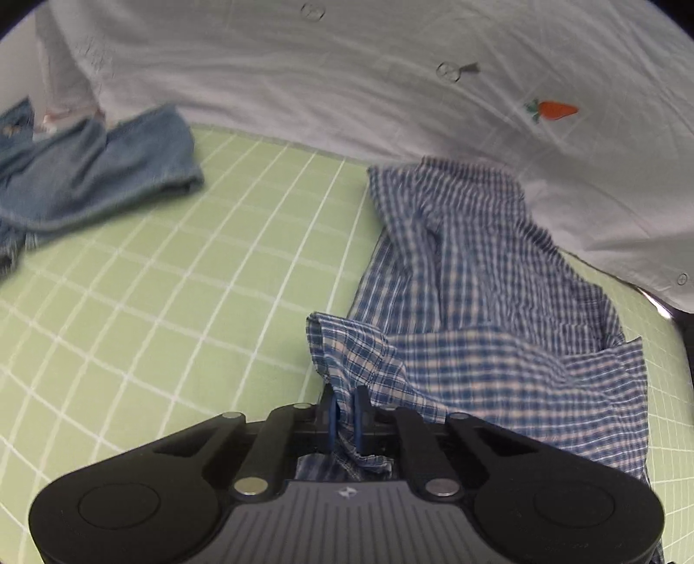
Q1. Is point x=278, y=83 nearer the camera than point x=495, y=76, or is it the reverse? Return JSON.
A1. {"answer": "point x=495, y=76"}

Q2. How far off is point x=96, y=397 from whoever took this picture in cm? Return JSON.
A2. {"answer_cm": 16.3}

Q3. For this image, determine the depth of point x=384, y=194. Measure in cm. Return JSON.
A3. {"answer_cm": 29.4}

